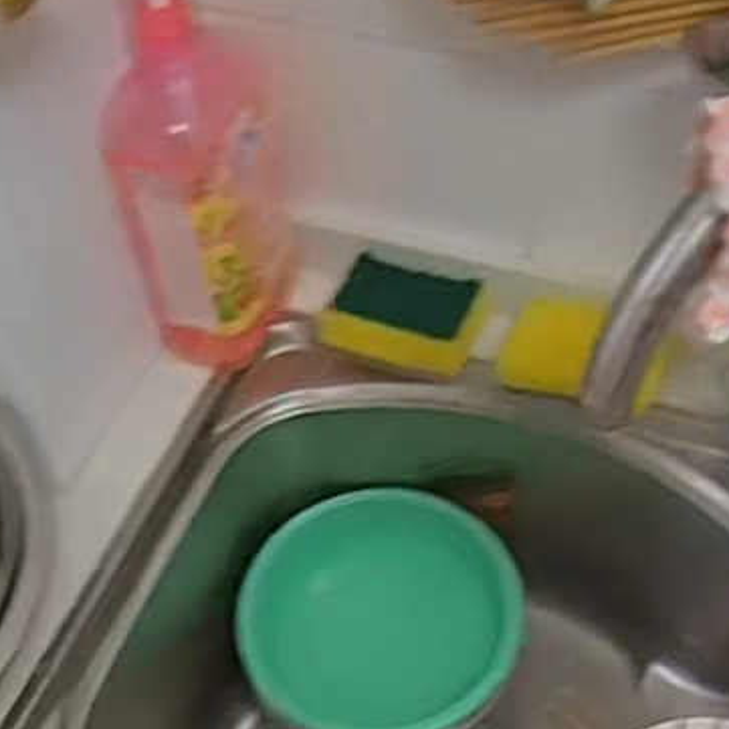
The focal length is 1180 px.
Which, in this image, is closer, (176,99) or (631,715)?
(176,99)

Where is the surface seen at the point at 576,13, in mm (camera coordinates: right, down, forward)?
(113, -186, 636)

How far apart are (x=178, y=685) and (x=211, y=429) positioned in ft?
0.596

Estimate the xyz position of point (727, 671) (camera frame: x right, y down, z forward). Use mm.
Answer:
(269, 227, 847)

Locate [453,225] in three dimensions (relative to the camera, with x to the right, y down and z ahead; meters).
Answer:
(0.062, -0.097, 0.826)

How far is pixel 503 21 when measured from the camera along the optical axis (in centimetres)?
67.0

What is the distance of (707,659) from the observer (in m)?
0.851

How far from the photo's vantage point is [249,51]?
79.5cm

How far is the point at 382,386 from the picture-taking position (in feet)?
2.626

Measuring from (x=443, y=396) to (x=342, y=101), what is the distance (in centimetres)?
21.1

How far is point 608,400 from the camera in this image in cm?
44.9

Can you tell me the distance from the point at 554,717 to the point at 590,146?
438 mm

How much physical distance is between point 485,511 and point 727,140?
1.615ft

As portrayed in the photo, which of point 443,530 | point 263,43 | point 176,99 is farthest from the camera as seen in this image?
point 443,530

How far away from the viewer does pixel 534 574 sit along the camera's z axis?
913 millimetres

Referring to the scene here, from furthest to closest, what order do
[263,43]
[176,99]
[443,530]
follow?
1. [443,530]
2. [263,43]
3. [176,99]

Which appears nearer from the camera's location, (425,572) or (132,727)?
(132,727)

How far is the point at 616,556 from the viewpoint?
88.3cm

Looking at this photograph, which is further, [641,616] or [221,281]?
[641,616]

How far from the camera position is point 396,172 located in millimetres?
824

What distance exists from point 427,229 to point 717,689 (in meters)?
0.400

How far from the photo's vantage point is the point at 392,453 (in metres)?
0.837

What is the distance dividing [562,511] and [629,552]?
0.059 meters
